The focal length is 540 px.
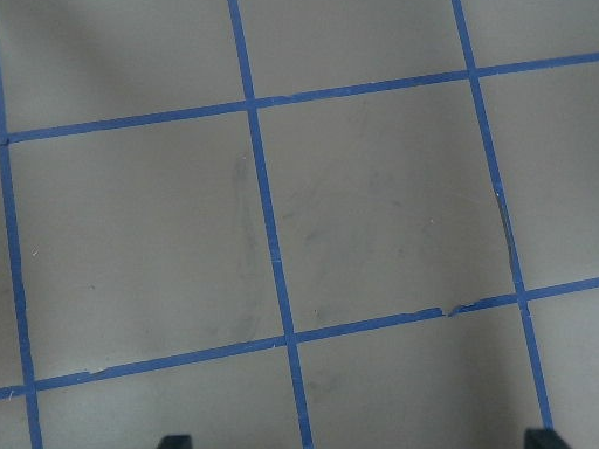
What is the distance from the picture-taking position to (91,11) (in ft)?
1.798

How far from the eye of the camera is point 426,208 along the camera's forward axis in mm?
540

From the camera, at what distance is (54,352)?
498mm

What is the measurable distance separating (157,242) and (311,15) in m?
0.276

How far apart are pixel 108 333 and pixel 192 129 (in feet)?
0.689

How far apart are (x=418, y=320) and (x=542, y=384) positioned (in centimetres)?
13.8

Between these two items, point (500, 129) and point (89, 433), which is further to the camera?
point (500, 129)

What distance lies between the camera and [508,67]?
0.567 meters

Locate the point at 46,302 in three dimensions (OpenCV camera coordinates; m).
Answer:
(-0.233, 0.072, 0.504)

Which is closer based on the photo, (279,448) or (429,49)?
(279,448)

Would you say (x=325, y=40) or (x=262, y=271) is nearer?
(x=262, y=271)

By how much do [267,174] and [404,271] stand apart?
6.47 inches

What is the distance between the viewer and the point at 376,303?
0.522 metres

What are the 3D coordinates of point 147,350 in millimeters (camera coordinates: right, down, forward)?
(-140, 117, 503)

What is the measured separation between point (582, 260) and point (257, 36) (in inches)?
15.64

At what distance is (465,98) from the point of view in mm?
560

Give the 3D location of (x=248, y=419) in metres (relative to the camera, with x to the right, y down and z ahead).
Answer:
(-0.047, 0.181, 0.499)

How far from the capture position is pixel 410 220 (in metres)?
0.537

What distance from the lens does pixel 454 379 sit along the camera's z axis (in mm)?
516

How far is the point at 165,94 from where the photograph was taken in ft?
1.774

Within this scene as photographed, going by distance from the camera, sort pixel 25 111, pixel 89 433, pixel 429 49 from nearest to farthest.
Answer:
pixel 89 433 < pixel 25 111 < pixel 429 49

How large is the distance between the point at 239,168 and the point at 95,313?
191 mm

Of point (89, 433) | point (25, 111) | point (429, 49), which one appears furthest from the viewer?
point (429, 49)
